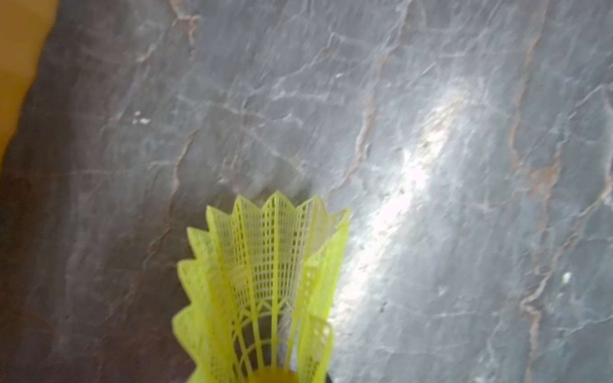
1. i need the depth for the surface at (495, 106)
Roughly is fine.
~12 cm
2. is the surface at (61, 357) closer than 5 cm to the camera
no
3. Can you tell me which is farther away, the surface at (535, 348) or the surface at (129, 139)?
the surface at (535, 348)
4. Quick one: depth of the surface at (520, 201)? Roughly is fine.
~12 cm
5. Say the depth of the surface at (159, 39). Roughly is fine.
~9 cm
